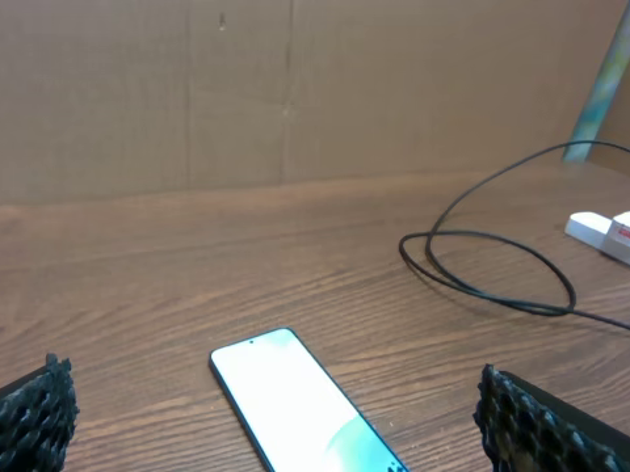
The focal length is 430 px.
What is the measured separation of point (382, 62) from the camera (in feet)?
2.19

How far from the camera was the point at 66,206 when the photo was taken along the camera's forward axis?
1.733 ft

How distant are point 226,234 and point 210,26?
0.27 meters

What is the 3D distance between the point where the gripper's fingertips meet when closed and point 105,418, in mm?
238

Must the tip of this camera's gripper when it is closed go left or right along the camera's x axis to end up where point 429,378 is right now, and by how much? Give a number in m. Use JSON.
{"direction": "right", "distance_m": 0.099}

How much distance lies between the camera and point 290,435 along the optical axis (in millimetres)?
272

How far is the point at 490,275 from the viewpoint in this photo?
0.50 meters

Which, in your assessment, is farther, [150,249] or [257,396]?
[150,249]

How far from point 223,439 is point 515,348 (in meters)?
0.27

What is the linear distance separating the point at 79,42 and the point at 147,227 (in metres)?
0.23

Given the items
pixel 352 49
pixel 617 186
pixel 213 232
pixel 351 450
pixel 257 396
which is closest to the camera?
pixel 351 450

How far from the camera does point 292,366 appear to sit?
0.32 metres

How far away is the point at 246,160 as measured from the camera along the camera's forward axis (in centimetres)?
63.9

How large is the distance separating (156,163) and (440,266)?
397mm

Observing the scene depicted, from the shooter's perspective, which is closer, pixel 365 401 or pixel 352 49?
pixel 365 401

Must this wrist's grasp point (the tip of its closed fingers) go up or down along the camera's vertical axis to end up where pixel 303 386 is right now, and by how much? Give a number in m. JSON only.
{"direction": "down", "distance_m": 0.075}

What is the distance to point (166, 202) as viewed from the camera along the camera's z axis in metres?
0.57

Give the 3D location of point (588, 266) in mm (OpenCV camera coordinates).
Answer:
(335, 38, 549)

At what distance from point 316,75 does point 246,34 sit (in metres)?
0.12

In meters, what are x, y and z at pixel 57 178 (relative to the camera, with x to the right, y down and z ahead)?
(-0.339, -0.075, 0.532)

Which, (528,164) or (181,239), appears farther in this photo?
(528,164)

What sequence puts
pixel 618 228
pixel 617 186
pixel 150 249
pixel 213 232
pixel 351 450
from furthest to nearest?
pixel 617 186
pixel 618 228
pixel 213 232
pixel 150 249
pixel 351 450

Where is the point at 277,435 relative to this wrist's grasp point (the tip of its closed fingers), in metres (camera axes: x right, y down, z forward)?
(-0.016, 0.094, 0.176)

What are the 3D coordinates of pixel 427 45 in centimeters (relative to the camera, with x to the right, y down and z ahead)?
(17.6, -30.2, 68.9)

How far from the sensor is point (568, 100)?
0.89 meters

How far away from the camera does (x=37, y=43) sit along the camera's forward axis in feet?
1.52

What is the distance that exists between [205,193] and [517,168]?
0.63m
